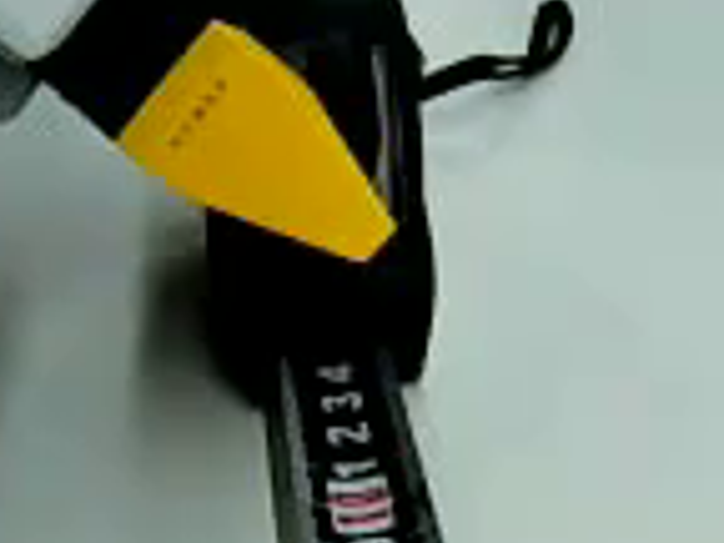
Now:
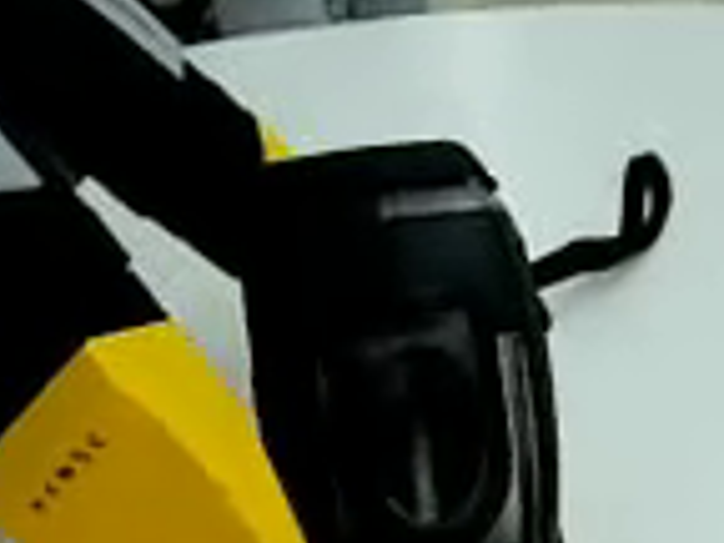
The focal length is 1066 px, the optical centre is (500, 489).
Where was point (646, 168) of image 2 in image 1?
[553, 9]
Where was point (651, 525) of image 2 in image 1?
[524, 247]
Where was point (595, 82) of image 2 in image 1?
out of view
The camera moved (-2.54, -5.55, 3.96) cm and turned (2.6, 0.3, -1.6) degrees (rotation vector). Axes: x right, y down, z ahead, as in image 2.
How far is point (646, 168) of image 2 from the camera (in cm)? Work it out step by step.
Match in image 1: (553, 9)
Lens distortion: too large to triangulate
Depth by eye ≈ 33.6 cm
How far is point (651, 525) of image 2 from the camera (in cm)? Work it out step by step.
Match in image 1: (524, 247)
Lens distortion: small
With the camera's turn undone = (524, 247) rotated by (-2.6, -0.3, 1.6) degrees = (524, 298)
Disparity in y = 298 − 525 = -227 px
Pixels from centre = 298 − 489 = -191 px
Depth = (focal length × move down − pixels from centre × move ahead) ÷ disparity = (1066 × (-5.55) − (-191) × 3.96) ÷ (-227) = (-5916.3 − (-756.36)) ÷ (-227) = -5159.94 ÷ (-227) = 22.7 cm
